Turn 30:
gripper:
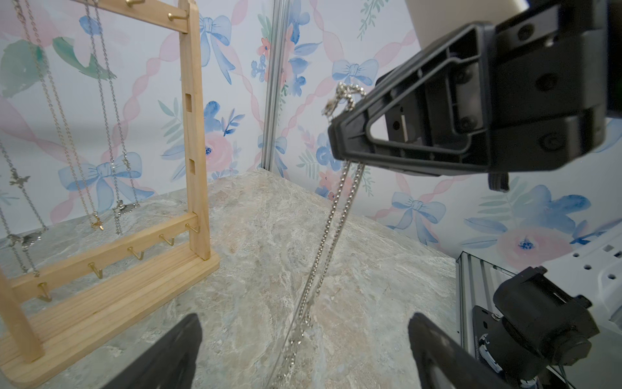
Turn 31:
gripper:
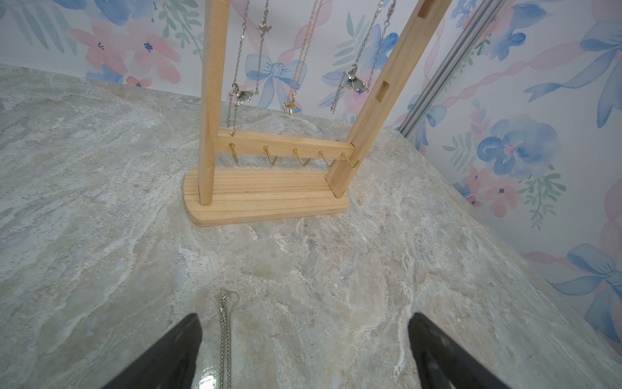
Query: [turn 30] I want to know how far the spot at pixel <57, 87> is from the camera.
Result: It's 382 millimetres away.
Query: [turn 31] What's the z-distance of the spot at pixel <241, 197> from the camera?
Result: 295 millimetres.
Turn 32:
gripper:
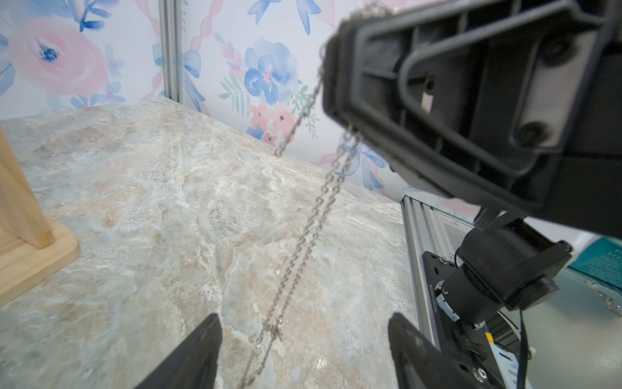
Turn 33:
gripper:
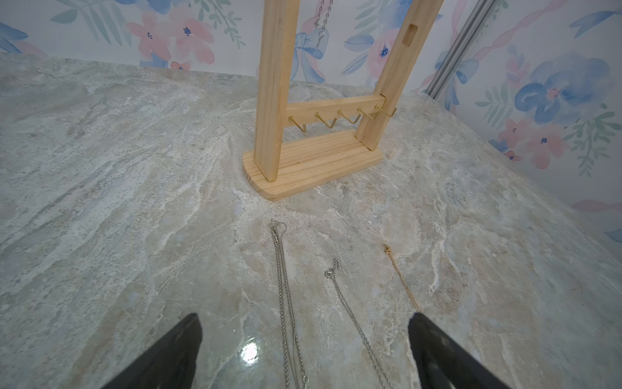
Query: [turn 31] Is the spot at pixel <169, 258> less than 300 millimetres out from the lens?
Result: yes
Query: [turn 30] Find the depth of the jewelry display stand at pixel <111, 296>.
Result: About 308 millimetres.
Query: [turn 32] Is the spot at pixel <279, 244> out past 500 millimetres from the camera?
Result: no
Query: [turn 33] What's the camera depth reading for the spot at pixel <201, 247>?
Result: That's 222 millimetres.
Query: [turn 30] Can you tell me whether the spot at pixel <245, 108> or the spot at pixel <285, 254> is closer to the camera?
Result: The spot at pixel <285, 254>, by the look of it.
